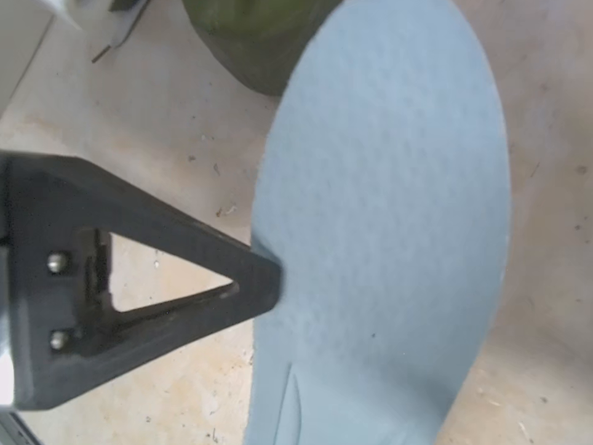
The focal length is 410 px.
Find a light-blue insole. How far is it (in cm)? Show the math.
Pixel: (379, 219)
Edges: (282, 292), (496, 304)
Span in pixels = sqrt((496 - 282)^2 + (304 - 292)^2) = 214 px
True span: about 6.6 cm
Distance = focal length * true span / span in pixels = 410 * 6.6 / 214 = 12.6 cm
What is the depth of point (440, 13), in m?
0.10
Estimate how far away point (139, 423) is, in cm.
25.7
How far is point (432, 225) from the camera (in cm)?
11.7
